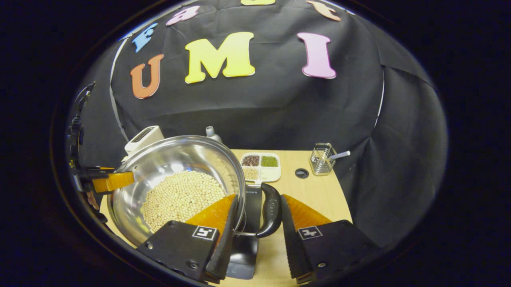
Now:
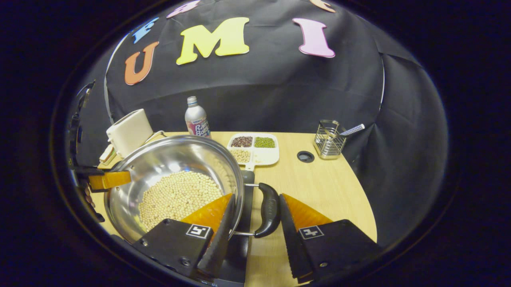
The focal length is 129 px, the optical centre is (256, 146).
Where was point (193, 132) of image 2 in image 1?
hidden
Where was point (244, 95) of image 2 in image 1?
[251, 116]
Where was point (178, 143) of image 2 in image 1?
moved
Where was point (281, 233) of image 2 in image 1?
[282, 234]
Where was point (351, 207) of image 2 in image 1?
[334, 215]
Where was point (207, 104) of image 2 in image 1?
[218, 124]
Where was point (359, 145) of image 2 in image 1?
[355, 155]
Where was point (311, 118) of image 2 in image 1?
[310, 136]
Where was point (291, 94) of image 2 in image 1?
[293, 115]
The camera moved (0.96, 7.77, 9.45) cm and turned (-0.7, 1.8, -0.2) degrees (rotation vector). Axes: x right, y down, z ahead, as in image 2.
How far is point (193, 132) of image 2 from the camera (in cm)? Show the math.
Match in image 1: hidden, so can't triangulate
Estimated depth ≈ 33.6 cm
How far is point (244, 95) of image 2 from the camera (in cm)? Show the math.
Match in image 1: (251, 116)
Lens distortion: too large to triangulate
Estimated depth ≈ 52.3 cm
